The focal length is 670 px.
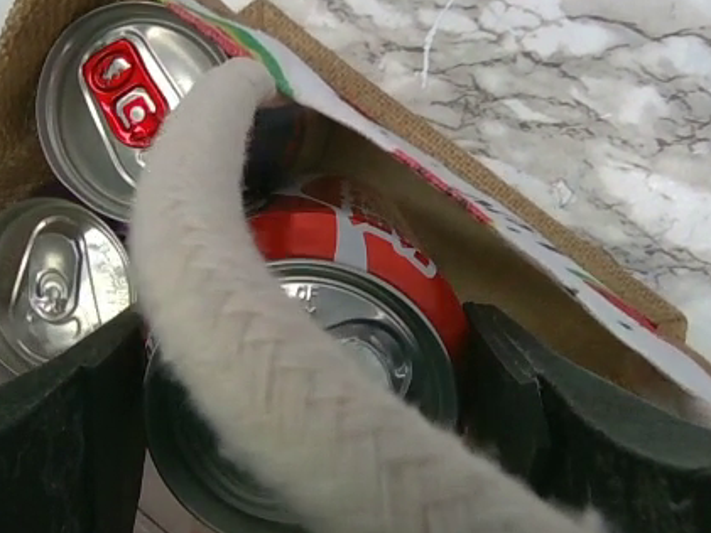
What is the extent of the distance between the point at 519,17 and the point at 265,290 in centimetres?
22.5

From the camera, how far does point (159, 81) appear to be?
0.151 meters

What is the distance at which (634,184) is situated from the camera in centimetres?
27.1

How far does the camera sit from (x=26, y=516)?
7.9 cm

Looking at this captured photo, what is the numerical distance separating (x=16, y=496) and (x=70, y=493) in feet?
0.053

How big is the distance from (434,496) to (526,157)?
0.743 feet

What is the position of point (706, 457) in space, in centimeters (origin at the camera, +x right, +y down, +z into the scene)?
(3.5, 1.9, 6.6)

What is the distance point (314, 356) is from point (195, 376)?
0.013m

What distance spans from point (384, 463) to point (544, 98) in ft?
0.758

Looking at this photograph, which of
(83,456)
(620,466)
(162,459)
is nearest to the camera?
(620,466)

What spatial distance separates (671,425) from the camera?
8.2 centimetres

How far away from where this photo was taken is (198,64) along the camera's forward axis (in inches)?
5.88

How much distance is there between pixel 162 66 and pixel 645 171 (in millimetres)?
201

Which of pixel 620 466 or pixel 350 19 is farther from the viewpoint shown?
pixel 350 19

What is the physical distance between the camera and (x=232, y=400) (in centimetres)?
7.1

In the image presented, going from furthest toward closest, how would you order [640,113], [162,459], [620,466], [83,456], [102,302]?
1. [640,113]
2. [102,302]
3. [162,459]
4. [83,456]
5. [620,466]

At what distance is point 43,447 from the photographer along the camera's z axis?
0.084m

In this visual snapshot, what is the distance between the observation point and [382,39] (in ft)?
0.890

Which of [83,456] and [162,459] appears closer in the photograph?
[83,456]

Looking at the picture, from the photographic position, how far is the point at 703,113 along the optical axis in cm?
26.2

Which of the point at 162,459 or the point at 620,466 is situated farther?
the point at 162,459

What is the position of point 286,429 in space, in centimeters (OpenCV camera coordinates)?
(-0.7, 1.7, 6.9)

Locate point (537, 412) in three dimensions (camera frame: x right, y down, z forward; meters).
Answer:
(0.025, 0.020, 0.092)
